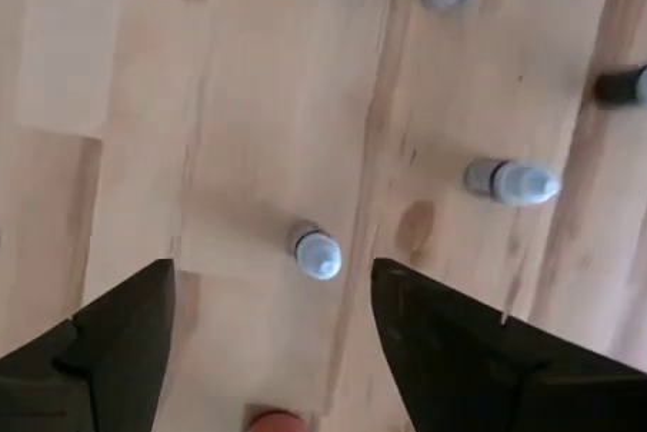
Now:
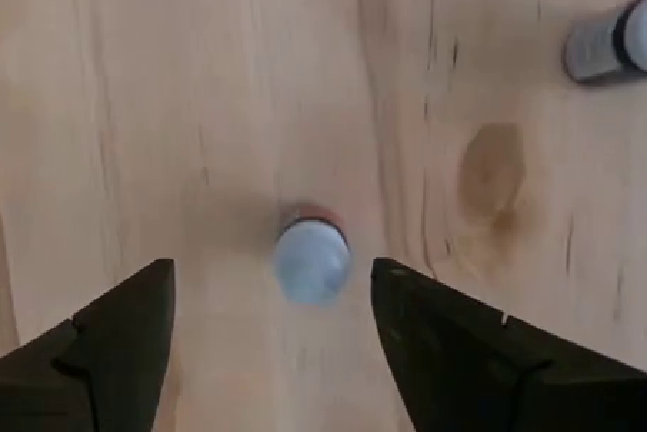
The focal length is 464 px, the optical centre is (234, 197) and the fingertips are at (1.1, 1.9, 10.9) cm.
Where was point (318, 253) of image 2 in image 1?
[329, 254]
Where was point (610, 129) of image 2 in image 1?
[477, 219]
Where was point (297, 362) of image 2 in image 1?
[281, 318]
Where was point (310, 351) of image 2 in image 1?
[290, 312]
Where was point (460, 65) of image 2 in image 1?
[414, 163]
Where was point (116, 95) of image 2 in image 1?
[206, 122]
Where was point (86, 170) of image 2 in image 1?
[171, 168]
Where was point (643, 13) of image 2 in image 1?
[505, 171]
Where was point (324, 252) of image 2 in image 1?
[332, 254]
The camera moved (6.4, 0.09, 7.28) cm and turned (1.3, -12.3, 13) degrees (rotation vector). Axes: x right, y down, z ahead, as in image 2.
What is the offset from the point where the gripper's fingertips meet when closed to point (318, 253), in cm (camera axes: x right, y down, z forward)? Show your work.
In image 1: (329, 254)
Lens distortion: small
Without the rotation = (329, 254) rotated by (-1.3, 12.3, -13) degrees = (452, 233)
Disparity in x = 452 - 318 = 134 px
Pixels from centre = 452 - 234 = 218 px
Depth = (focal length × move right - pixels from centre × move ahead) / disparity = (464 × 6.4 - 218 × 7.28) / 134 = (2969.6 - 1587.04) / 134 = 1382.56 / 134 = 10.3 cm
Right of the camera = (x - centre x) × depth / focal length = (318 - 234) × 10.3 / 464 = 1.9 cm
Down from the camera = (y - centre y) × depth / focal length = (253 - 197) × 10.3 / 464 = 1.2 cm
Offset = (right, down, depth) - fingertips = (1.9, 1.2, 10.3) - (1.1, 1.9, 10.9) = (0.8, -0.7, -0.6) cm
Between the fingers? yes
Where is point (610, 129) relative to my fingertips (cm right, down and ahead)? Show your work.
In image 1: (477, 219)
Lens distortion: small
Without the rotation = (477, 219) rotated by (-1.3, 12.3, -13) degrees = (621, 157)
Disparity in y = 157 - 129 = 28 px
Pixels from centre = 157 - 197 = -40 px
Depth = (focal length × move down - pixels from centre × move ahead) / disparity = (464 × 0.09 - (-40) × 7.28) / 28 = (41.76 - (-291.2)) / 28 = 332.96 / 28 = 11.9 cm
Right of the camera ≈ 9.8 cm
Down from the camera ≈ -1.8 cm
Offset = (right, down, depth) - fingertips = (9.8, -1.8, 11.9) - (1.1, 1.9, 10.9) = (8.7, -3.7, 1.0) cm
Between the fingers? no
